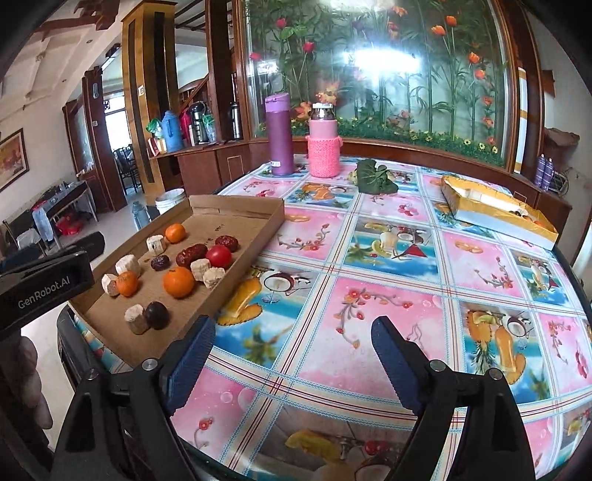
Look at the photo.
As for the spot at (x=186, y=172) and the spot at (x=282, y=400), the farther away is the spot at (x=186, y=172).
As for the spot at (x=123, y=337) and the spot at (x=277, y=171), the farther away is the spot at (x=277, y=171).
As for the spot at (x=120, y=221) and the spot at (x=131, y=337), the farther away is the spot at (x=120, y=221).
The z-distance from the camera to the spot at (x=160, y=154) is one hundred sixty-one centimetres.
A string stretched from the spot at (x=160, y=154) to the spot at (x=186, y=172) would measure thirty-nine centimetres.
